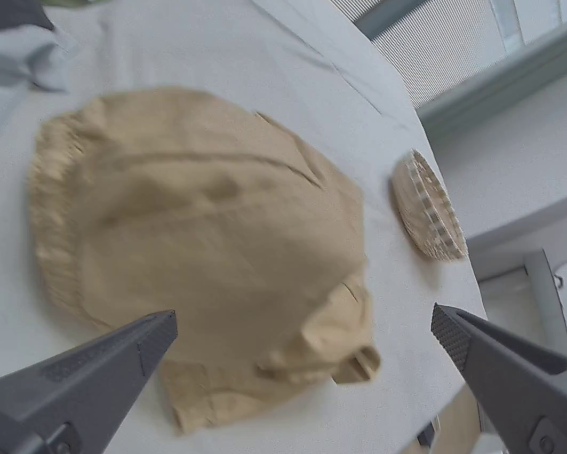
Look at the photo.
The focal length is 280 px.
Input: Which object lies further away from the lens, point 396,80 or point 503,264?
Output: Point 503,264
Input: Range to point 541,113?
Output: About 4.3 ft
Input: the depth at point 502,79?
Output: About 4.1 ft
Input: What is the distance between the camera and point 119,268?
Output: About 0.4 ft
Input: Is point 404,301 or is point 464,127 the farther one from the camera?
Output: Point 464,127
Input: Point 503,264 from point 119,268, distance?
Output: About 8.5 ft
